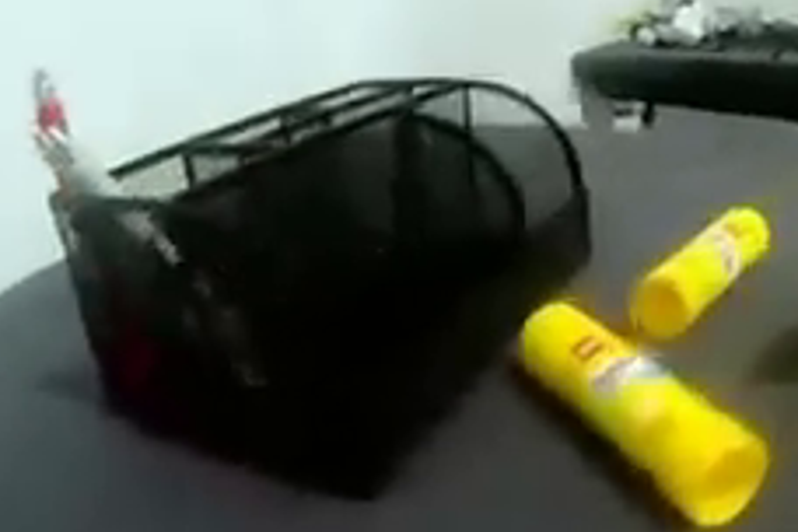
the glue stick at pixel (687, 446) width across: 1in
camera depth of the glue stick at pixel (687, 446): 8in
